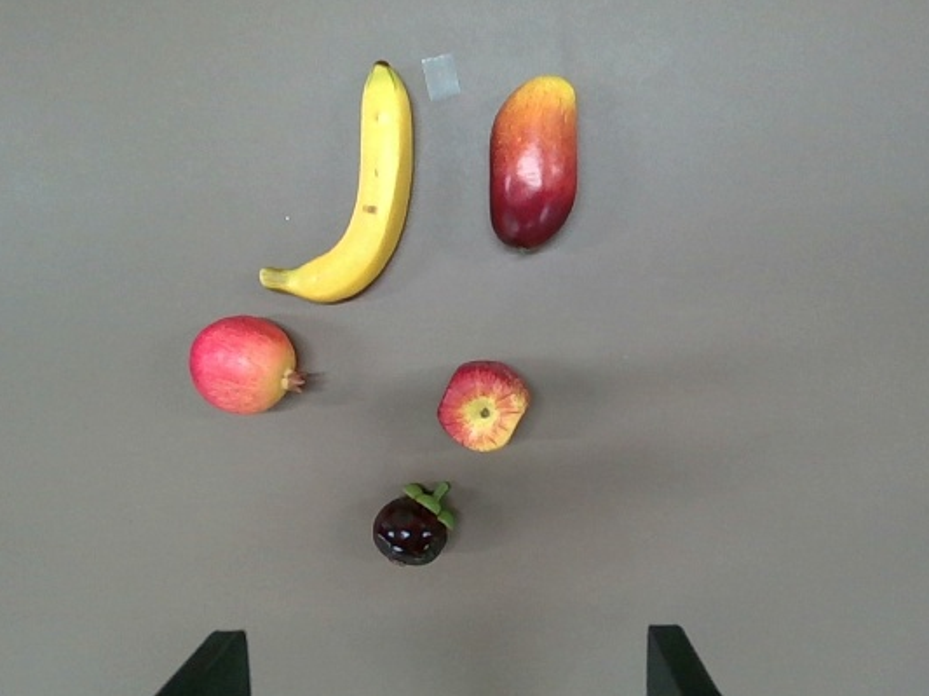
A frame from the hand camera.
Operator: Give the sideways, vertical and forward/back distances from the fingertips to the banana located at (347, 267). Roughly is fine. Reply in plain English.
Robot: Travel 0.10 metres to the left, 0.12 metres up and 0.36 metres forward.
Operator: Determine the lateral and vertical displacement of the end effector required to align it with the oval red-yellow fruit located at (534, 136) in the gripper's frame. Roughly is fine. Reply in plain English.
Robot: The in-plane displacement from the gripper axis to the oval red-yellow fruit located at (534, 136) amounts to 0.04 metres to the right and 0.21 metres up.
